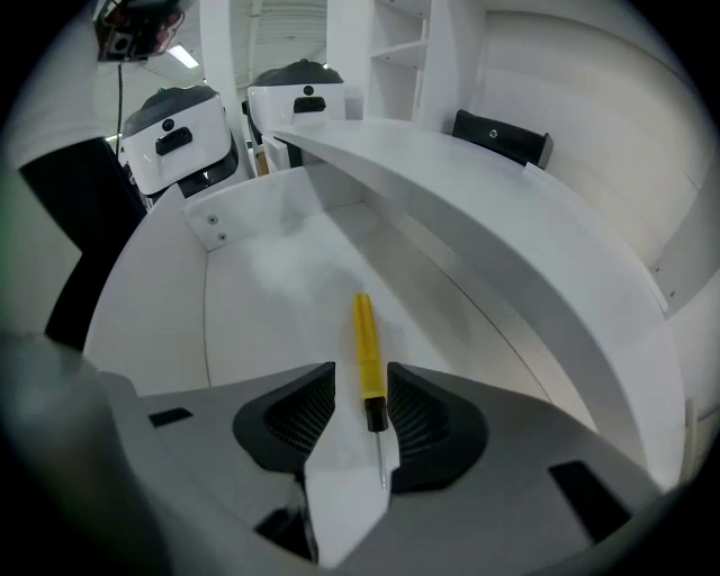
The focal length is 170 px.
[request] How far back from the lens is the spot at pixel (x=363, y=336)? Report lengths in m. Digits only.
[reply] 0.137
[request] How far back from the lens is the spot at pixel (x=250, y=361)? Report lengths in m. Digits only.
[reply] 0.127
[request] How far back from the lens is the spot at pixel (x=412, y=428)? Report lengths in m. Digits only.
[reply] 0.067
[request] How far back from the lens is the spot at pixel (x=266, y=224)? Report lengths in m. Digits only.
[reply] 0.229
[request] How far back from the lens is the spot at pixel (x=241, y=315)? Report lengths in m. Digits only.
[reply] 0.151
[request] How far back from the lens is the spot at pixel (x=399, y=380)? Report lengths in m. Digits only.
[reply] 0.079
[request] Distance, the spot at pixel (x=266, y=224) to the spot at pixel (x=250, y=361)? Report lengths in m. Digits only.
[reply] 0.195
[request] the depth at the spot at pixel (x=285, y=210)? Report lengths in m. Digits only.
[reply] 0.234
